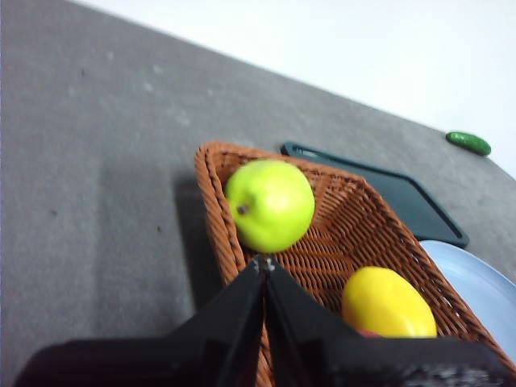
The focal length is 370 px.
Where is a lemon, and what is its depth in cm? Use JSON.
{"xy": [387, 303], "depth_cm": 24.0}
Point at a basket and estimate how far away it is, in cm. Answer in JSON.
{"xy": [339, 234], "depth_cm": 37.7}
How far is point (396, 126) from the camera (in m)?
0.92
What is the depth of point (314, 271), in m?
0.32
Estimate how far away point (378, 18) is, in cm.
81.8
